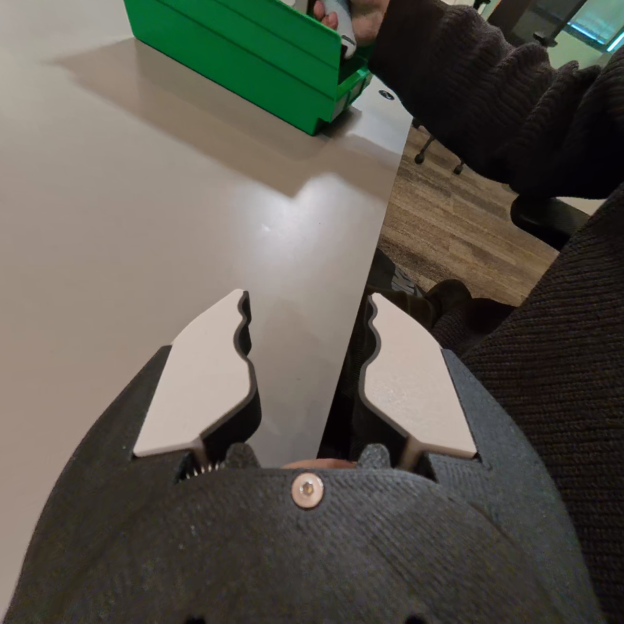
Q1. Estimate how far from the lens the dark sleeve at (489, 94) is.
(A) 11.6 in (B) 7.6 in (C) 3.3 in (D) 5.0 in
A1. A

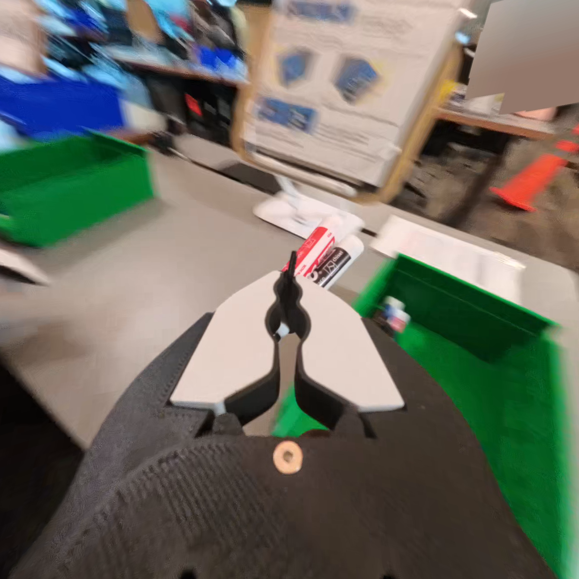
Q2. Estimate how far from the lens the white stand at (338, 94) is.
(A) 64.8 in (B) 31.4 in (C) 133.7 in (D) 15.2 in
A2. D

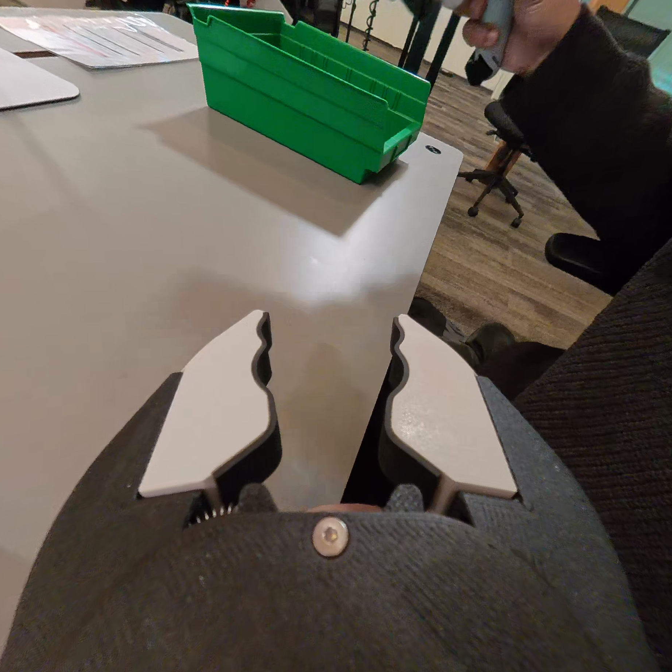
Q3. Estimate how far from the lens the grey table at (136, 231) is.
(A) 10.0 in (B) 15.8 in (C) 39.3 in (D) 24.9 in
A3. A

